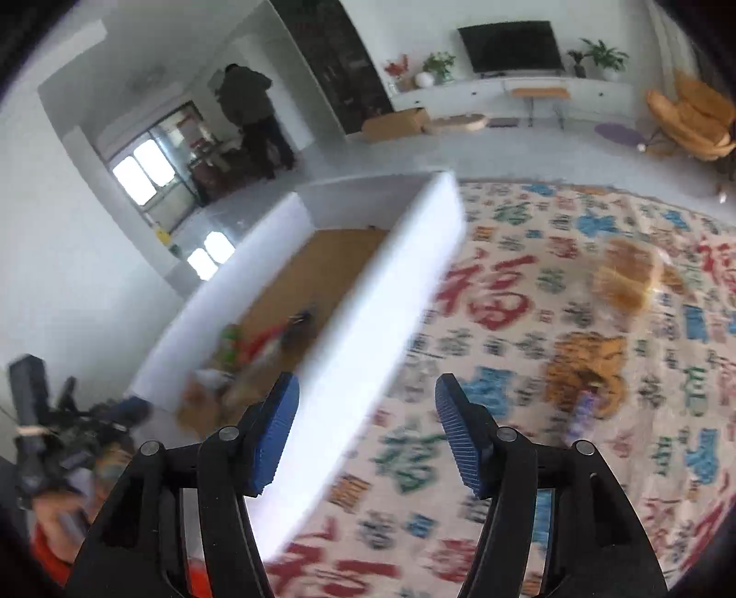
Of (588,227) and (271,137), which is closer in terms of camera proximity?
(588,227)

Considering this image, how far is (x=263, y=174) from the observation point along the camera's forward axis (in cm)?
350.2

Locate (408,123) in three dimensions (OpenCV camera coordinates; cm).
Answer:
(41.3, -166.7, 221.4)

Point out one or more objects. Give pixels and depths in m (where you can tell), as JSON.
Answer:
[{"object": "patterned cloth", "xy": [529, 322], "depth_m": 0.235}, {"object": "soft bread bag", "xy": [628, 281]}, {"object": "box", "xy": [396, 281], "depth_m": 0.249}, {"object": "TV", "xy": [511, 46]}]

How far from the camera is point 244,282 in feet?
1.482

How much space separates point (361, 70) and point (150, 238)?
2792mm

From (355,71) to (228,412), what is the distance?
3.284 metres

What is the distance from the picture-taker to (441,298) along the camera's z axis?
297mm

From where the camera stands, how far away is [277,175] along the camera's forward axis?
3261 millimetres

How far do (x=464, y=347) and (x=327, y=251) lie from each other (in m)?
0.283

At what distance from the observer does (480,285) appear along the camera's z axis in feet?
0.942

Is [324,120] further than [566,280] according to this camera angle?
Yes

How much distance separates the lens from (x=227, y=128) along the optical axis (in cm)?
338.1

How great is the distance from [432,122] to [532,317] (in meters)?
2.706

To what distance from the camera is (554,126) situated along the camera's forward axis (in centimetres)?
157.1

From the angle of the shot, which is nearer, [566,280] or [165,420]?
[566,280]

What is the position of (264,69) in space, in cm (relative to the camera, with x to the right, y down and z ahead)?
(-134.3, -319.0, 268.5)

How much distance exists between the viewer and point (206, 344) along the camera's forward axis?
16.37 inches
